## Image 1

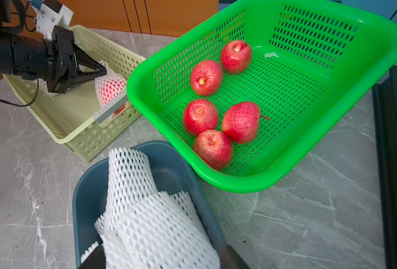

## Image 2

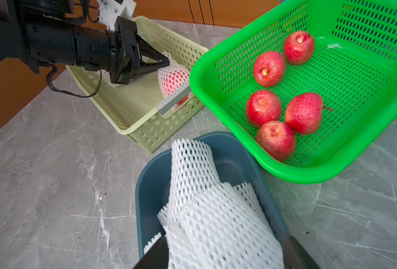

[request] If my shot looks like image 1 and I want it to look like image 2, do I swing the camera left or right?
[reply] left
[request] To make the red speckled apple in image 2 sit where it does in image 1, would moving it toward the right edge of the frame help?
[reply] no
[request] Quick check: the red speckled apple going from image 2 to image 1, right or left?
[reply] left
